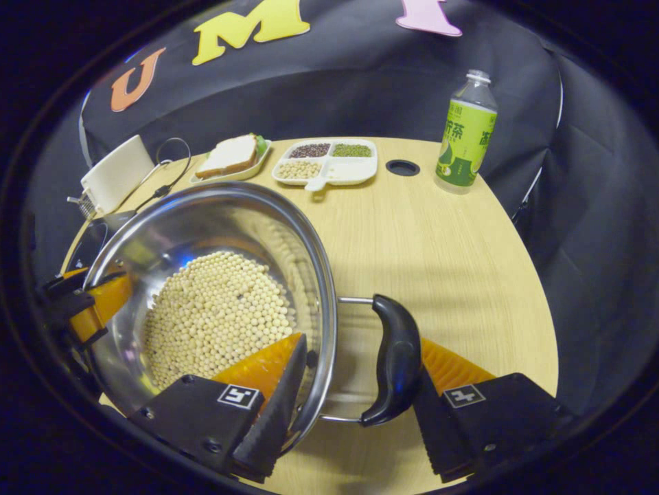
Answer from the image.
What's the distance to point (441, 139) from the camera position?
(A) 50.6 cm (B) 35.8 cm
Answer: A
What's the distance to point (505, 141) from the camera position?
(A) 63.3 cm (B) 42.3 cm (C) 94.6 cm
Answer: B
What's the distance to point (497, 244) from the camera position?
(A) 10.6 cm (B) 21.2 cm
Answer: B
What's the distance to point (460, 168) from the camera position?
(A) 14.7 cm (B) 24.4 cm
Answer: B
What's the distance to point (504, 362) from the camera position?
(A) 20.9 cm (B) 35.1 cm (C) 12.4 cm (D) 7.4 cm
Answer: C
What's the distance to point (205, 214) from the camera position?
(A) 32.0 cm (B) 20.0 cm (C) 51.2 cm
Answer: B
